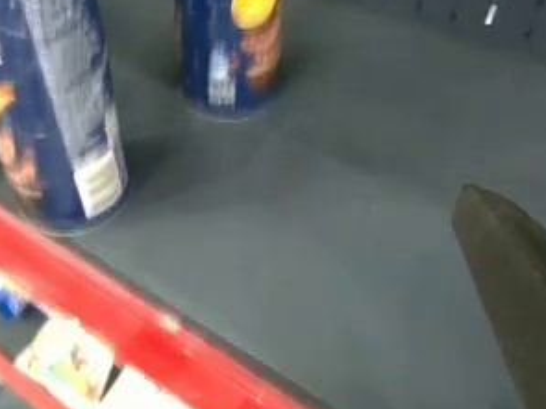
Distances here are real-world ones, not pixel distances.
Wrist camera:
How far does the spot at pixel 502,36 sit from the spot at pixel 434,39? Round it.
0.05 meters

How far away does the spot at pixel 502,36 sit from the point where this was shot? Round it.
0.46 meters

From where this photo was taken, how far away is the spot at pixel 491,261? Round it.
0.12 meters

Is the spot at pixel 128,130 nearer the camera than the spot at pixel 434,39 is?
yes

